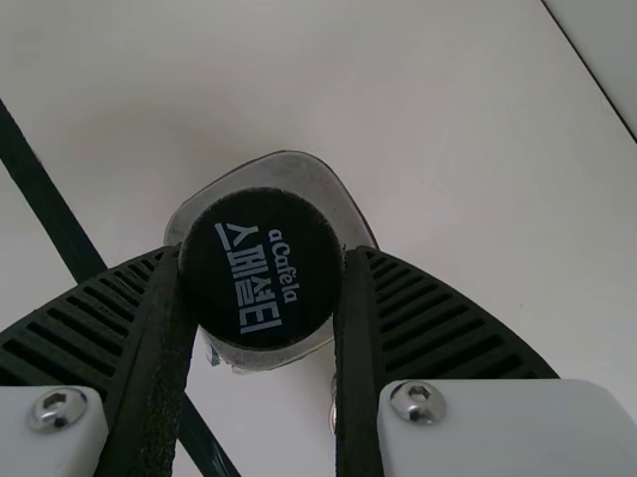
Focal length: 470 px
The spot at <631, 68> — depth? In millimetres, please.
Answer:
258 mm
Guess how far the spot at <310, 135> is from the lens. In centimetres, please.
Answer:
27.3 cm
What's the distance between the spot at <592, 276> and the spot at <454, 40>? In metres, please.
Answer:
0.160 m
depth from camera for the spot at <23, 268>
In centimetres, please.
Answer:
26.9 cm
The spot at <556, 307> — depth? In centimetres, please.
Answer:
27.9 cm
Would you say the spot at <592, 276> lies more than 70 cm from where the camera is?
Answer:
nope
